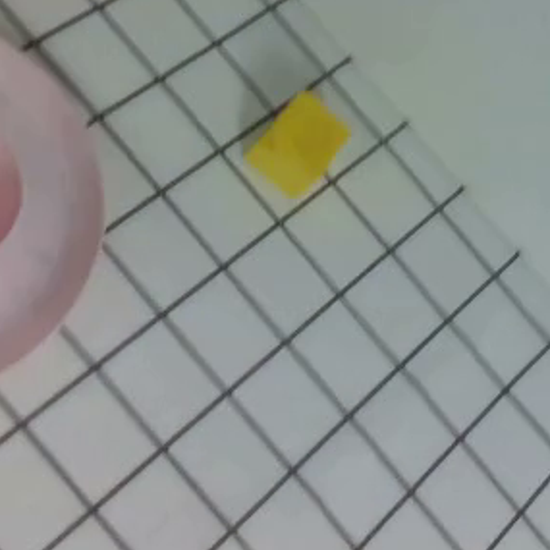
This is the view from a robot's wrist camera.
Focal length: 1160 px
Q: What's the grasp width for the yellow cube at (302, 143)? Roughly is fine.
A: About 2 in
